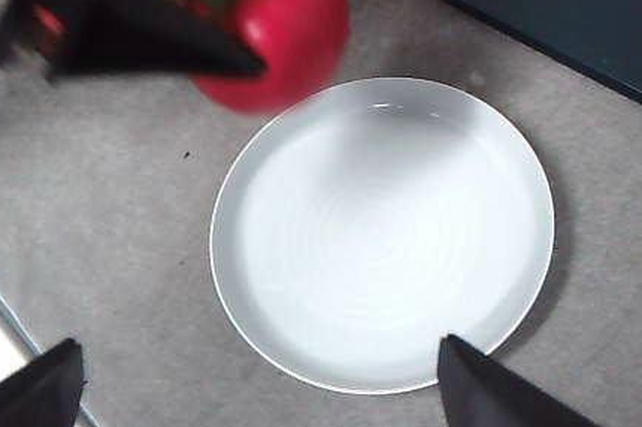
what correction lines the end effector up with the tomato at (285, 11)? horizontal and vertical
Right: 9 millimeters, then up: 47 millimeters.
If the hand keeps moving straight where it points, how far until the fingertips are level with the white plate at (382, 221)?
246 millimeters.
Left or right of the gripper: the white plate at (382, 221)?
Right.
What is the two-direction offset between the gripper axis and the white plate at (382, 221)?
Right: 69 millimeters, then down: 79 millimeters.
